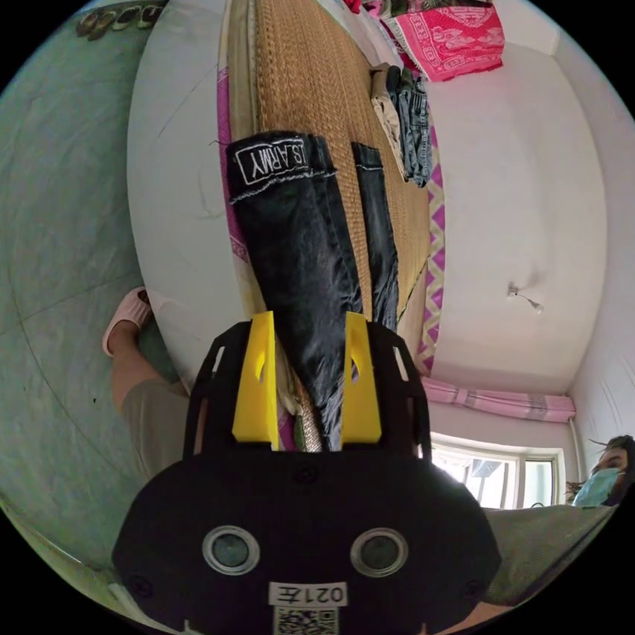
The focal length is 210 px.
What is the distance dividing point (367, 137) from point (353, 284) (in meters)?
0.394

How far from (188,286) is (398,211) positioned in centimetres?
70.2

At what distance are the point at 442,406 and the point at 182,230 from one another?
3.022 metres

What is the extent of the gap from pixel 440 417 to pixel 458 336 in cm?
102.6

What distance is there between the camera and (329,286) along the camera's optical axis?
0.288 meters

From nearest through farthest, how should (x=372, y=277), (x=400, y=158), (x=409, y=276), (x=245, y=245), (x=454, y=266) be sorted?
(x=245, y=245) → (x=372, y=277) → (x=400, y=158) → (x=409, y=276) → (x=454, y=266)

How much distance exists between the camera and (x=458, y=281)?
81.28 inches

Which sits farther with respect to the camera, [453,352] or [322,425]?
[453,352]

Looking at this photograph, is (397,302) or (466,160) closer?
(397,302)

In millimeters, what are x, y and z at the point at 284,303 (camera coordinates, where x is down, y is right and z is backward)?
(-15, -35, -220)

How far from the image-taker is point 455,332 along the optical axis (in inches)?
91.25

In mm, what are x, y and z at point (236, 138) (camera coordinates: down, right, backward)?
(-182, -81, -156)

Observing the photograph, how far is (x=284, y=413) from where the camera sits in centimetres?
29.5

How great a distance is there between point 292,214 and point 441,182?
2.408m

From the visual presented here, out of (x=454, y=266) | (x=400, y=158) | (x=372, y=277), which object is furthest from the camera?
(x=454, y=266)

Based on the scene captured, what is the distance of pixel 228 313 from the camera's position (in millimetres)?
252

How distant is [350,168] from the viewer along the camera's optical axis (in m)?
0.330

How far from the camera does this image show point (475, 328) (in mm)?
2143

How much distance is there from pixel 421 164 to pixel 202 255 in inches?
33.23

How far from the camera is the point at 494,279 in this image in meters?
1.801

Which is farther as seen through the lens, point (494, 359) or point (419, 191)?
point (494, 359)

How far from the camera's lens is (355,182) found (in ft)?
1.154

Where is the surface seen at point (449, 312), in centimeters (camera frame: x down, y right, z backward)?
(-5.5, 160.0, -226.7)
